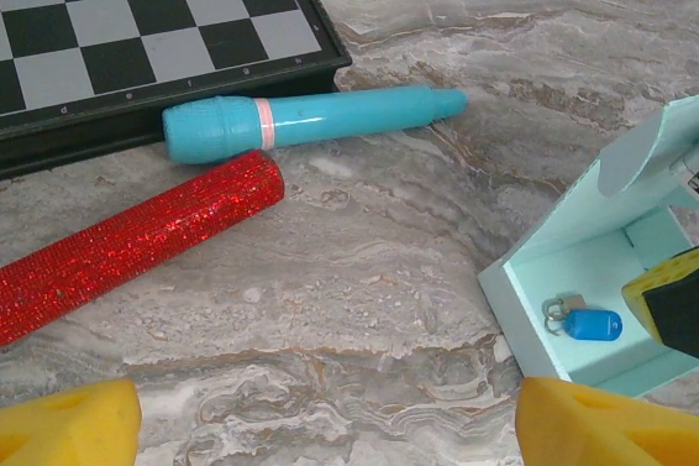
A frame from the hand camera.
Operator: Numbering the items starting from the image's right edge, which gets number 1, the red glitter microphone at column 122, row 250 or the teal marker pen at column 314, row 119?
Robot: The teal marker pen
Operator: Printed on a clear overhead transparency and flipped over, which side of the teal marker pen at column 314, row 119 would the red glitter microphone at column 122, row 250 show up on, left or right?
Robot: Right
